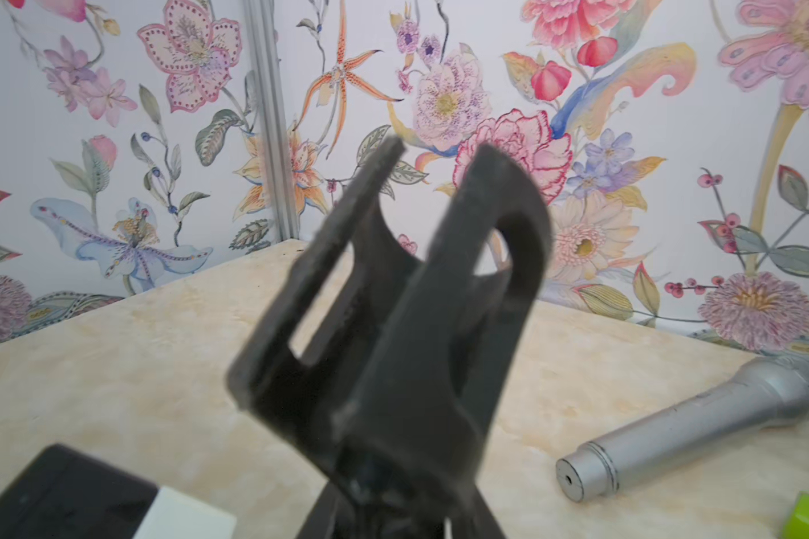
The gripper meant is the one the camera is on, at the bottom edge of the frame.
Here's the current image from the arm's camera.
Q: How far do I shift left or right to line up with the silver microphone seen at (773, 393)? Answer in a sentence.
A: The arm's lateral step to align the jaws with the silver microphone seen at (773, 393) is 11.1 inches to the right.
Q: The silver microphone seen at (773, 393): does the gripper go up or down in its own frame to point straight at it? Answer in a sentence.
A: To aim directly at the silver microphone seen at (773, 393), the end effector must shift, in its own frame, down.
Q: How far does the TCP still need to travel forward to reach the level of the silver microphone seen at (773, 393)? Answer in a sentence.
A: The axial distance from the jaws to the silver microphone seen at (773, 393) is 6.5 inches.
